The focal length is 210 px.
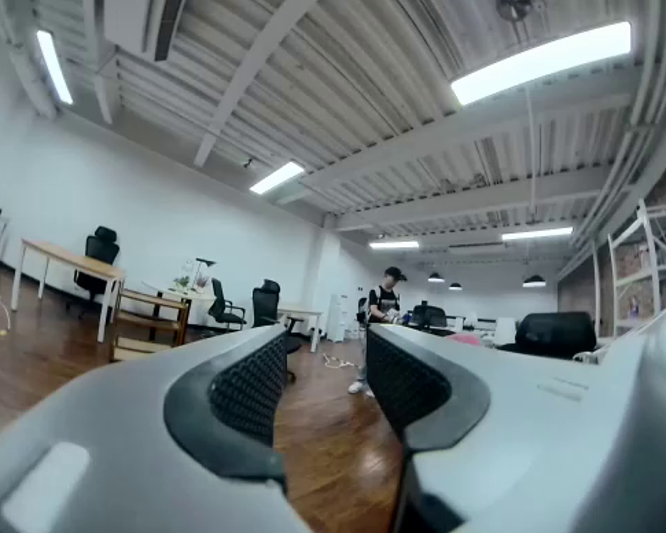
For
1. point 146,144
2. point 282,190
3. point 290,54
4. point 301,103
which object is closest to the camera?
point 290,54

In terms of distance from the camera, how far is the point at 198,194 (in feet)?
9.776

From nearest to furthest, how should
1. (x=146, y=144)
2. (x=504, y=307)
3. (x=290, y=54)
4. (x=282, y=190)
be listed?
(x=290, y=54)
(x=146, y=144)
(x=282, y=190)
(x=504, y=307)

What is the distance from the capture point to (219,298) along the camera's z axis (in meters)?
2.995

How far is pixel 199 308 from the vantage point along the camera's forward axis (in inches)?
130.47

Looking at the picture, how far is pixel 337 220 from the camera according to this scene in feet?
15.874

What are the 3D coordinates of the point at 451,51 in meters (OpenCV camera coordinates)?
(0.916, -1.547, 0.907)

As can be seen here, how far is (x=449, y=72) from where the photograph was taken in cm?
108.9

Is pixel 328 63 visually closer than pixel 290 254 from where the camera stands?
Yes

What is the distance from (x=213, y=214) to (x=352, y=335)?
14.087 feet

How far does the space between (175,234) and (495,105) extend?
4.421m

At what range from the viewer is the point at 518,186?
2.170m

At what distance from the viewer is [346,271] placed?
5353mm

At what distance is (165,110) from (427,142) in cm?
331.6

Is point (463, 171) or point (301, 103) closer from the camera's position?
point (301, 103)

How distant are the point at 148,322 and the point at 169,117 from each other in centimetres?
266.9

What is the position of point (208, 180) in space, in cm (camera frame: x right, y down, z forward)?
(-217.8, -141.4, 304.0)

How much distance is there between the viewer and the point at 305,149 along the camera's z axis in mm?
2521

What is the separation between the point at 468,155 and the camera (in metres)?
2.037

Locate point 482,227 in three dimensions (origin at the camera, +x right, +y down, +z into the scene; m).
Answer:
(3.422, -0.771, 4.099)

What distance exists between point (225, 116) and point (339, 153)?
1.501 meters

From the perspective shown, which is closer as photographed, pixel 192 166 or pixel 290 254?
pixel 192 166

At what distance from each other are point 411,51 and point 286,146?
6.430 feet
